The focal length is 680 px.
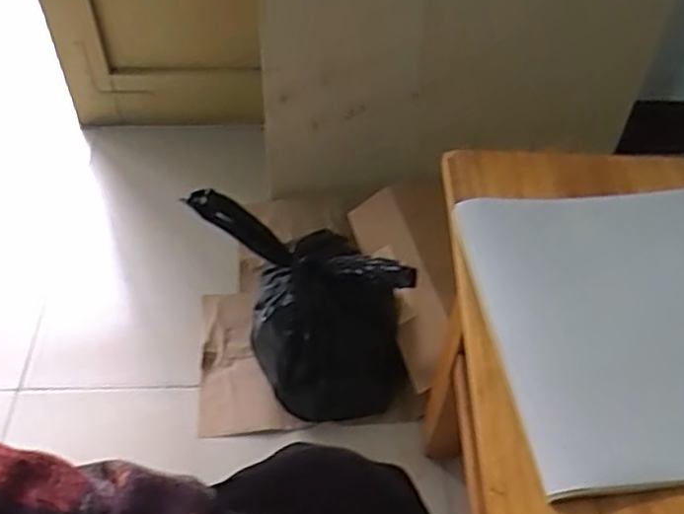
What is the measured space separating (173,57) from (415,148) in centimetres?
46.6

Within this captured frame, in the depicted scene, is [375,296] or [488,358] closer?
[488,358]

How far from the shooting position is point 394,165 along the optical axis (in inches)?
45.78

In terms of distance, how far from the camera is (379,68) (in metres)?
1.070

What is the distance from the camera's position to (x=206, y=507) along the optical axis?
1.124ft

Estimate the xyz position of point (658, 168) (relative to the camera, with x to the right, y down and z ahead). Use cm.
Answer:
(28.8, -8.1, 61.5)

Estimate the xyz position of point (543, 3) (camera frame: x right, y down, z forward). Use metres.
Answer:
(0.312, -0.392, 1.048)

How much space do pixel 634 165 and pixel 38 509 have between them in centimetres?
54.7

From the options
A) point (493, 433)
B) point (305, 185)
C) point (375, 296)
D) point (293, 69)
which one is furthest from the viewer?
point (305, 185)

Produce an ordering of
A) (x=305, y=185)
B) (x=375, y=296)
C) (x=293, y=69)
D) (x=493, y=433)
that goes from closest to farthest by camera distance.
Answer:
(x=493, y=433)
(x=375, y=296)
(x=293, y=69)
(x=305, y=185)

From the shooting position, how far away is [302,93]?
3.531 feet

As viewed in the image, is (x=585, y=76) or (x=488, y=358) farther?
(x=585, y=76)

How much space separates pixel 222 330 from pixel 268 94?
38.5cm

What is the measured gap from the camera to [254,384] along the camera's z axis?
94.3 centimetres

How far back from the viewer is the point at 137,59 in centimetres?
122.0

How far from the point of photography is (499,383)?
46.2 cm

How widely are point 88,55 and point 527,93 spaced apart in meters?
0.747

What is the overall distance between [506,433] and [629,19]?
0.846 meters

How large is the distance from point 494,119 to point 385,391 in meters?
0.501

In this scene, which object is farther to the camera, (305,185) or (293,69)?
(305,185)

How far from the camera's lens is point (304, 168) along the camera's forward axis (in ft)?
3.809

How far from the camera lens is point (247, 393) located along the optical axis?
3.074 feet

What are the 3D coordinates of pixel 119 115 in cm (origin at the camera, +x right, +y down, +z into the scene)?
(-42.8, -27.2, 130.3)
